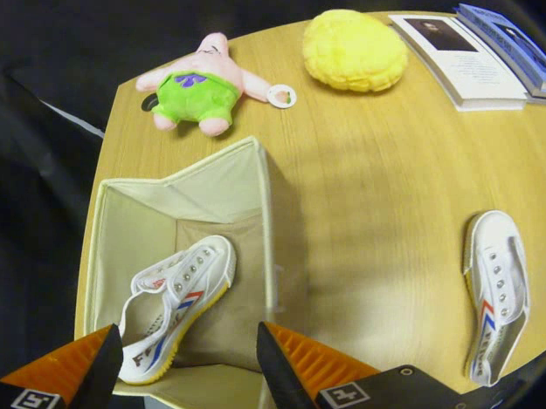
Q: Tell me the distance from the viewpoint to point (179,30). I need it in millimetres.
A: 599
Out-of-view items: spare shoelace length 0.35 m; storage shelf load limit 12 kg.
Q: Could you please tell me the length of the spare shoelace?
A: The spare shoelace is 0.35 m long.
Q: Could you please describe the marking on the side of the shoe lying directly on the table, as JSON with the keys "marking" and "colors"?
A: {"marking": "angled stripes", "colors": ["red", "blue"]}
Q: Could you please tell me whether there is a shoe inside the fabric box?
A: Yes, there is a shoe inside the fabric box.
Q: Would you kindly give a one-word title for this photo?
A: Tabletop
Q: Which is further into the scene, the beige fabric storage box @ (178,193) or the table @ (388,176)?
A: table
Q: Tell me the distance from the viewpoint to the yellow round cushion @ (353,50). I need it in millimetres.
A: 333
